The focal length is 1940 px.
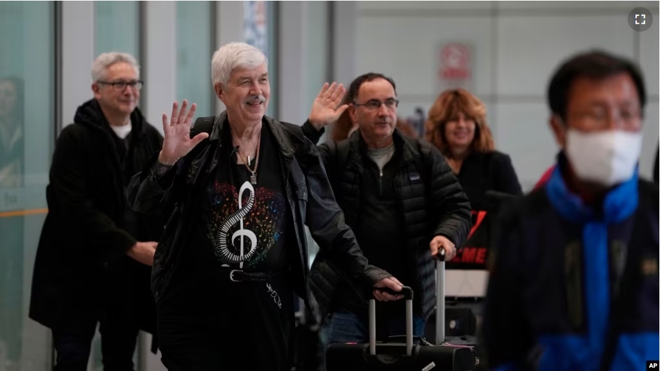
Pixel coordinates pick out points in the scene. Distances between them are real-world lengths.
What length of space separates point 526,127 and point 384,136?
2193 cm

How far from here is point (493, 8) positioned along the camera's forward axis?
1209 inches

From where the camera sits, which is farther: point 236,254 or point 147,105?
point 147,105

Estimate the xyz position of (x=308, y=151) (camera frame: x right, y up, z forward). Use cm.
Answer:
(-9, 14, 765)

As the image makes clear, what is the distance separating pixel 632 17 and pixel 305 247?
74.4 ft

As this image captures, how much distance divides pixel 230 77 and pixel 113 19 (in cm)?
538

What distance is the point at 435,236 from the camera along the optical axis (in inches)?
343

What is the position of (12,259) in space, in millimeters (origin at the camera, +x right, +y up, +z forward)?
(-1754, -411, 10717)

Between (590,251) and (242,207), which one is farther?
(242,207)

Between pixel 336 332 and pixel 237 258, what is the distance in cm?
198

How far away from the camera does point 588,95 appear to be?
13.7 ft

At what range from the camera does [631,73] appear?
4207 millimetres

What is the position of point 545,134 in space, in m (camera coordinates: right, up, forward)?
(3.40, 0.80, 30.61)

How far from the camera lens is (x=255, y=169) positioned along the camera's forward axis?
24.1 feet

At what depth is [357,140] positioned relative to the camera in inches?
363

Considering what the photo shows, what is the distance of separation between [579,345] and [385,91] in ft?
16.6

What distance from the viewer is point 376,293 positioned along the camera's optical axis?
25.5ft

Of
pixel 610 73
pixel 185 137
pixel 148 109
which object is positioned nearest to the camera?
pixel 610 73

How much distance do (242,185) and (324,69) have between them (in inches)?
761

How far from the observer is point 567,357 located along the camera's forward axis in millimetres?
4217

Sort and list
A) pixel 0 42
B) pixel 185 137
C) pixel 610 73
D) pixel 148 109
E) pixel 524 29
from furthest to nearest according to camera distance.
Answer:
pixel 524 29 → pixel 148 109 → pixel 0 42 → pixel 185 137 → pixel 610 73

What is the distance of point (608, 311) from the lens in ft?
13.8
